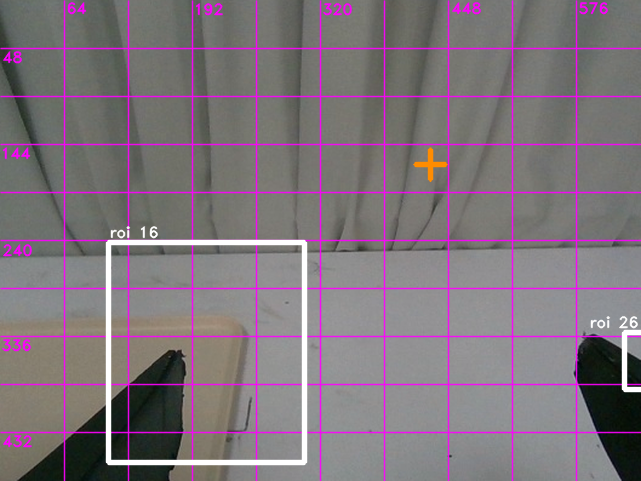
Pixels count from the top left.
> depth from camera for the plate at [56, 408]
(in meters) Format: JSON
{"answer_m": 0.413}
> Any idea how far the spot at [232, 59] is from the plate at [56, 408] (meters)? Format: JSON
{"answer_m": 0.356}
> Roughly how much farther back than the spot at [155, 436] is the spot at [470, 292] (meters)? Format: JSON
{"answer_m": 0.468}
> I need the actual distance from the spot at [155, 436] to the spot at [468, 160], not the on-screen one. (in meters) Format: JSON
{"answer_m": 0.509}
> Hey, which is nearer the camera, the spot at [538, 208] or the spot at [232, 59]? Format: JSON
{"answer": "spot at [232, 59]"}
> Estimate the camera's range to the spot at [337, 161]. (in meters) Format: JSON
{"answer_m": 0.535}
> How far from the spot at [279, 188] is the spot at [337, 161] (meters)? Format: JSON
{"answer_m": 0.077}
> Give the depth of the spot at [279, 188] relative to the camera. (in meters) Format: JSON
{"answer_m": 0.562}
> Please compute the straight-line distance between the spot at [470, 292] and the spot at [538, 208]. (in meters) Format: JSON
{"answer_m": 0.142}
